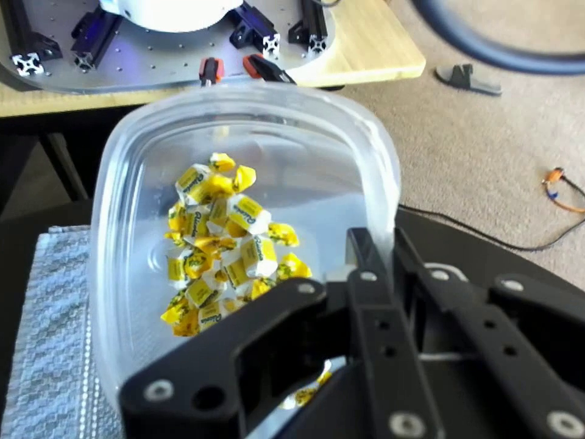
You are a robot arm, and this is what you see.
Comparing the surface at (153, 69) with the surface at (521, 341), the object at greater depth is the surface at (153, 69).
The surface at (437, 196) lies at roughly 154 centimeters from the camera.
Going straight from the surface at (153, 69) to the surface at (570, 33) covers 240 centimeters.
